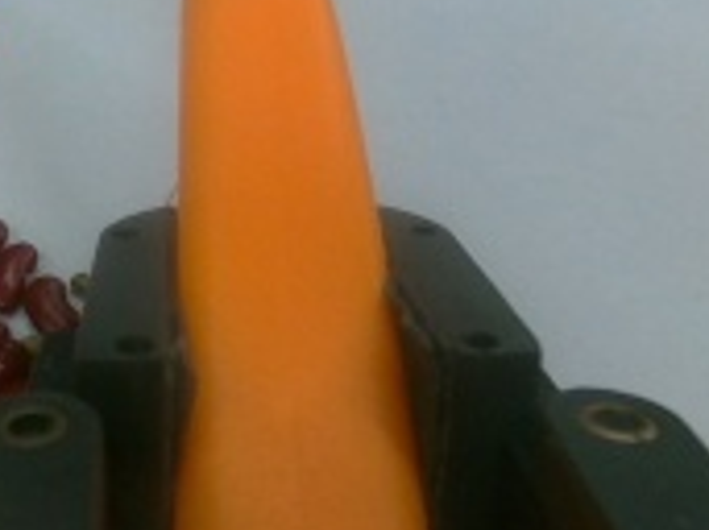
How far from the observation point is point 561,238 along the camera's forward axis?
206 millimetres

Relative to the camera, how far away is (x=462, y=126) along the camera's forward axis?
22.1 cm

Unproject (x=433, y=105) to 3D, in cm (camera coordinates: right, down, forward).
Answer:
(1.8, -3.9, 22.4)

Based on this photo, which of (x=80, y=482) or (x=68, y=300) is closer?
(x=80, y=482)

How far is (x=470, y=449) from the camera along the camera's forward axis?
7.9cm

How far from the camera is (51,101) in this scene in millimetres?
192

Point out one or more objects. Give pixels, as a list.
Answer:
- handle [271, 47]

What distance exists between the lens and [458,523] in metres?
0.081

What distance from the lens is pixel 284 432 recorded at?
7.8 centimetres

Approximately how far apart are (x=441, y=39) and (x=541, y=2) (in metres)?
0.040

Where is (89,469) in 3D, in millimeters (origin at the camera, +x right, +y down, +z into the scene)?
(-19, 15, 63)

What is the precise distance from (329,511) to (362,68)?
0.168 metres

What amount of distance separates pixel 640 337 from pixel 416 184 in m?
0.055

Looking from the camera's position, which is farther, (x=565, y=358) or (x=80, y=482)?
(x=565, y=358)

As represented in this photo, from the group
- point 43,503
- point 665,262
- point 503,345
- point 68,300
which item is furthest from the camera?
point 665,262

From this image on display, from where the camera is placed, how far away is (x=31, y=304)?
0.518 feet

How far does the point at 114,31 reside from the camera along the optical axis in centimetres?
21.3
